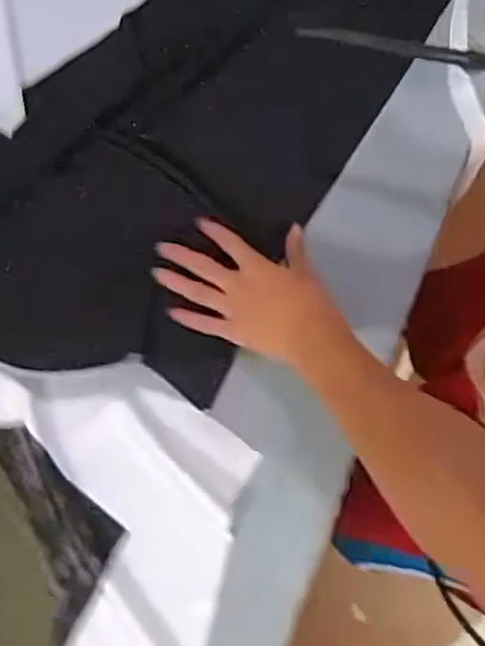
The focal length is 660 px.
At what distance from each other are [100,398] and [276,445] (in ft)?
0.520

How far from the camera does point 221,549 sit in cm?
60.7

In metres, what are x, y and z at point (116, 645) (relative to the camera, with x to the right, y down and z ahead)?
(-0.101, 0.240, 0.597)

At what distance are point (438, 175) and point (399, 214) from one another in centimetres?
11.0

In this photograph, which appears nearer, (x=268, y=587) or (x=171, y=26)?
(x=268, y=587)

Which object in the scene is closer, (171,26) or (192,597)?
(192,597)

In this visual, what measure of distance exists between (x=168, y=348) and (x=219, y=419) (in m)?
0.076

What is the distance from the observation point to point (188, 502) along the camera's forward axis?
0.611m

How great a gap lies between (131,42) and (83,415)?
1.253ft

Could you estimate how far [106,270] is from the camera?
62.2 centimetres

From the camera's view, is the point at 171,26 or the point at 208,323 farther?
the point at 171,26

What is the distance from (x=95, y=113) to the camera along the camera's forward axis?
651 mm

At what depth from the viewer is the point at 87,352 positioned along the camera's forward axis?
61.8 centimetres

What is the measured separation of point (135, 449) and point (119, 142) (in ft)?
0.955

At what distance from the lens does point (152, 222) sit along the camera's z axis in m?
0.645

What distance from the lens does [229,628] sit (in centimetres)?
59.9

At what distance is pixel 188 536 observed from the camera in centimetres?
60.8

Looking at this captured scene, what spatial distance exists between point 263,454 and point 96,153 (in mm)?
324

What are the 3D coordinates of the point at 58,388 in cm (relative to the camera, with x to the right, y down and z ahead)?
(-16.4, 5.3, 61.2)

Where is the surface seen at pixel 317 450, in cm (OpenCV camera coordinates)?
(6.2, 10.1, 62.1)

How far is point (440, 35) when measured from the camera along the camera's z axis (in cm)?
69.1
